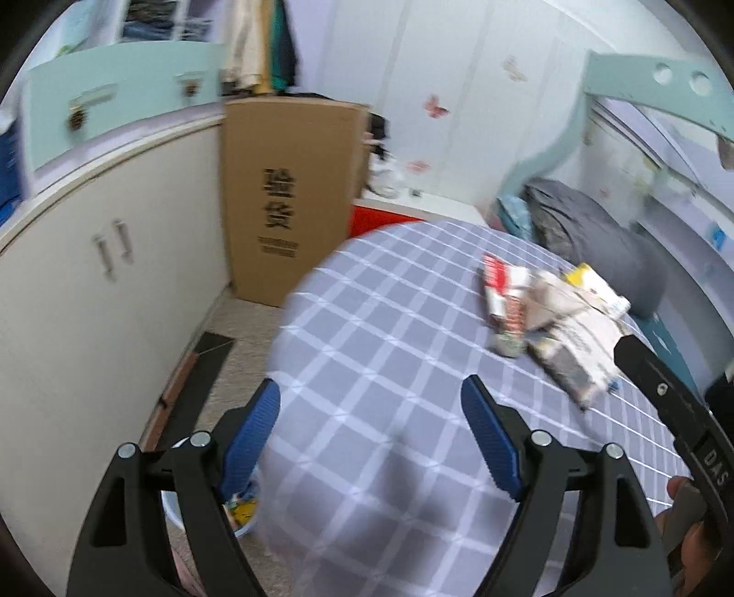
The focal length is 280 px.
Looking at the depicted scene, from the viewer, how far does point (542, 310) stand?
22.5 centimetres

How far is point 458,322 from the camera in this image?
25.1cm

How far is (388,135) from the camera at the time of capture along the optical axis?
50.59 inches

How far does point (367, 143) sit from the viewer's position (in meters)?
1.07

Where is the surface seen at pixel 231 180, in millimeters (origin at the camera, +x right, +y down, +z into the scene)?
(-469, -431, 809)

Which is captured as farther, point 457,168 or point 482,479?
point 457,168

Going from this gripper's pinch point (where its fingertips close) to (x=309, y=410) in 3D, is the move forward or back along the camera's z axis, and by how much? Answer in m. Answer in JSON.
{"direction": "forward", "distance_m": 0.034}

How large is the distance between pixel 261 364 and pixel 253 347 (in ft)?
0.28

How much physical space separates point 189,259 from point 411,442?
0.91m

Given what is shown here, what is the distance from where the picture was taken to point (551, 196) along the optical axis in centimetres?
113.1

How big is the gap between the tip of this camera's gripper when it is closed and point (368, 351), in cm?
7.8

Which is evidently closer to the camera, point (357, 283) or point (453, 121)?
point (357, 283)

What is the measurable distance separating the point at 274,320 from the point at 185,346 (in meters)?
0.39

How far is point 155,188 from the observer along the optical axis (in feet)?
1.71

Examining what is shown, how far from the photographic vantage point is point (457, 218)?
1.28 m

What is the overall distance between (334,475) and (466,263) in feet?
0.93

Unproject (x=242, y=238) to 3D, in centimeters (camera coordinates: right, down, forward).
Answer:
(-47.8, -26.1, 96.6)

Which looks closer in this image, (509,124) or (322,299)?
(322,299)

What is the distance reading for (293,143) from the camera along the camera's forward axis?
724 millimetres

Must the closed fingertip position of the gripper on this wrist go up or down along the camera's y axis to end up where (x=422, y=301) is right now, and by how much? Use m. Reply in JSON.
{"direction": "up", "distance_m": 0.040}

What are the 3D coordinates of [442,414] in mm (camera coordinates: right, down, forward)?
(50, 73, 178)

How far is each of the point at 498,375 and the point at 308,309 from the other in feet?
0.55

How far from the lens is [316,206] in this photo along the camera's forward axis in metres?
0.88

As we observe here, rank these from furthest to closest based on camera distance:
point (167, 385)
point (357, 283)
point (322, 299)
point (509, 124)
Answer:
point (509, 124) > point (167, 385) > point (357, 283) > point (322, 299)

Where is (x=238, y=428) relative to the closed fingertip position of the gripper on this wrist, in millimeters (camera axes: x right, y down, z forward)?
(-41, 4, -54)

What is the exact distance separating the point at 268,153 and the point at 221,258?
0.48 m

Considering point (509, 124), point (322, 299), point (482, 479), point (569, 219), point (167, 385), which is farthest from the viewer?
point (509, 124)
